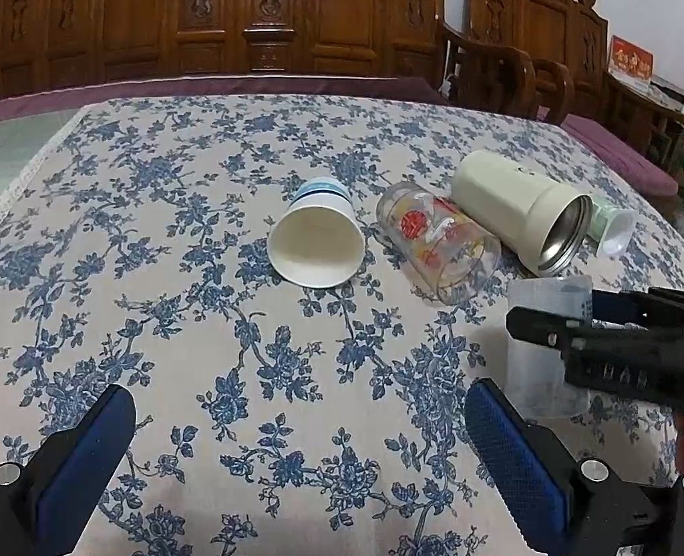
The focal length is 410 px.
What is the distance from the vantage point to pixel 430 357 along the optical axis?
0.930ft

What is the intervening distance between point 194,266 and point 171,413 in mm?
136

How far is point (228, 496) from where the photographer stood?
19.0 cm

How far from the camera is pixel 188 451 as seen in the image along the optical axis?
0.206m

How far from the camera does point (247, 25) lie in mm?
1118

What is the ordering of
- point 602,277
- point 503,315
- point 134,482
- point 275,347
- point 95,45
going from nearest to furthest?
point 134,482 < point 275,347 < point 503,315 < point 602,277 < point 95,45

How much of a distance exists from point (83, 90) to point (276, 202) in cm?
109.2

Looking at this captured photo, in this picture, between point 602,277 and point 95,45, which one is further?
point 95,45

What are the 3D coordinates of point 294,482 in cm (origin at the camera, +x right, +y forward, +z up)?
(-2.4, 20.4, -11.2)

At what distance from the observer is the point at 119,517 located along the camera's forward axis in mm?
167

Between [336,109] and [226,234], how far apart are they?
1.256ft

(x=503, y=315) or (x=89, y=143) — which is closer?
(x=503, y=315)

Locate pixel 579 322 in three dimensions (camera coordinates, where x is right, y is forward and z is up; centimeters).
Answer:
(11.9, 18.0, -2.2)

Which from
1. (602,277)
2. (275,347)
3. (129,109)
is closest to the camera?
(275,347)

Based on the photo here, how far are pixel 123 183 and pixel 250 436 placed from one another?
1.071ft

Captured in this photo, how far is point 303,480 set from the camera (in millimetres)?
205

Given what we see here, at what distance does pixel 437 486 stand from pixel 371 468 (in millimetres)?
41

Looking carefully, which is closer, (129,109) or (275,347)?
(275,347)

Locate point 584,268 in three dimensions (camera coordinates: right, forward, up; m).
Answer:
(0.267, 0.396, 0.009)

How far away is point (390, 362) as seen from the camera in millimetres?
276

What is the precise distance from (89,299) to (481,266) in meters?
0.321

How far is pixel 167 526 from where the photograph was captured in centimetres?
17.0

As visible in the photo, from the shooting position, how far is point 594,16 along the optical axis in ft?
4.040
